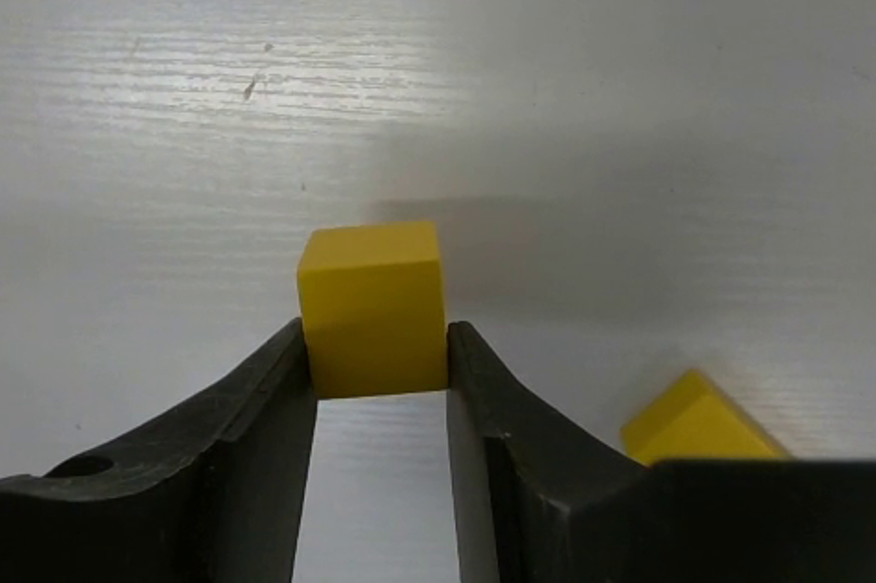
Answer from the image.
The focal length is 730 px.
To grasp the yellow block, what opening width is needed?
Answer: 2.5 cm
